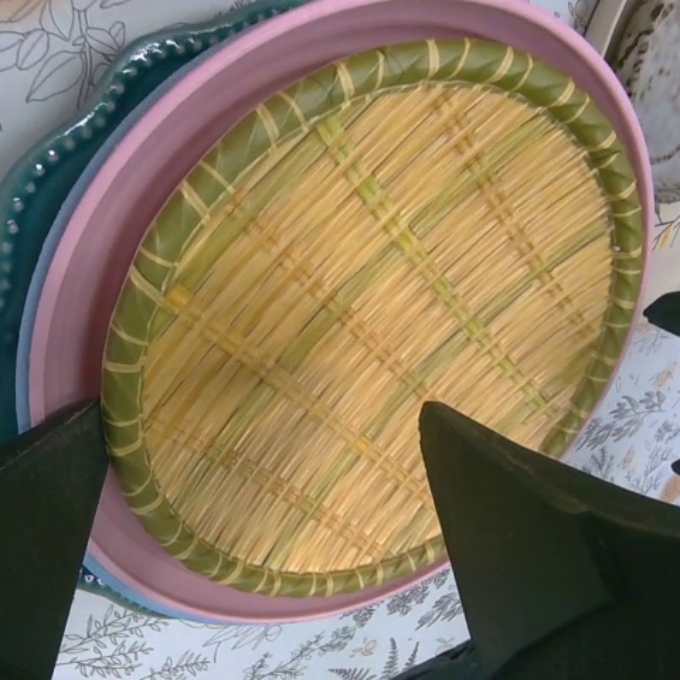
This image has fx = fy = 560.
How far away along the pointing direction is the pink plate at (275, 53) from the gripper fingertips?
Approx. 4.2 cm.
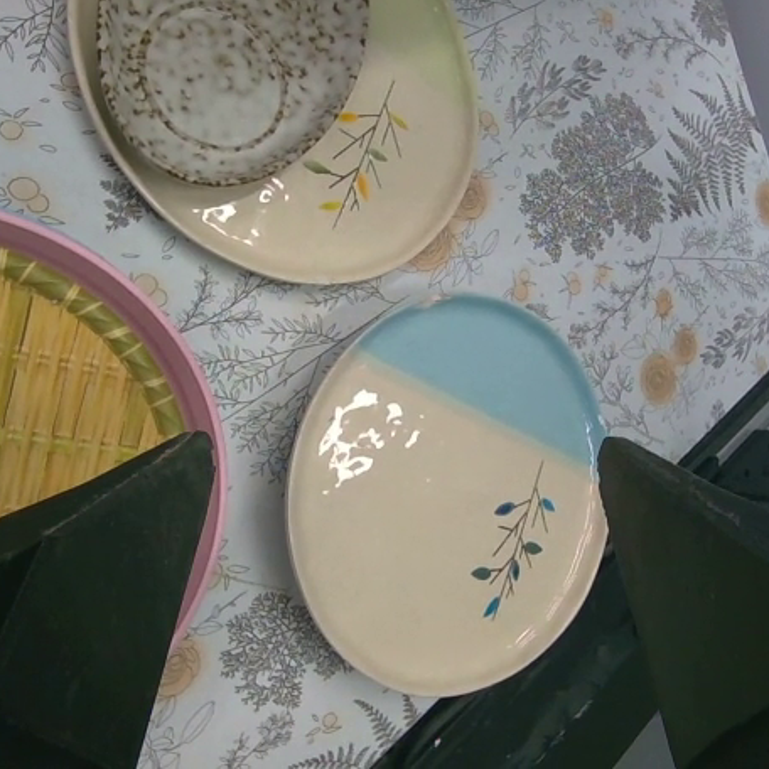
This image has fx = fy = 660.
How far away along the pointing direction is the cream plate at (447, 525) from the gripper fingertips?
Approx. 7.7 cm.
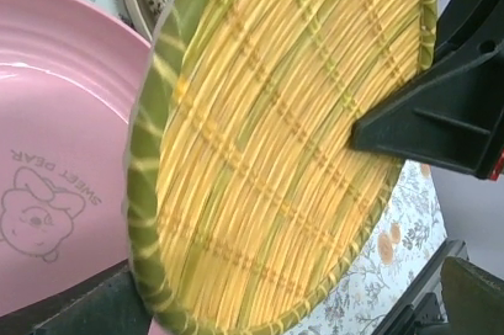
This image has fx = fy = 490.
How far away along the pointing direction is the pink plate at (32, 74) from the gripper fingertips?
Approx. 10.6 cm.
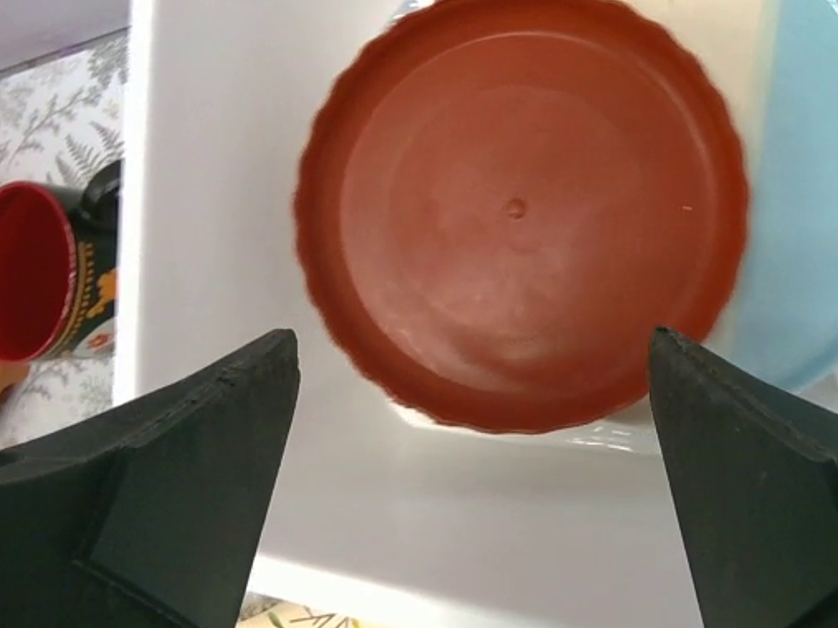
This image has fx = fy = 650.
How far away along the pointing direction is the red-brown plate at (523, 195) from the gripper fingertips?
Approx. 10.1 cm.
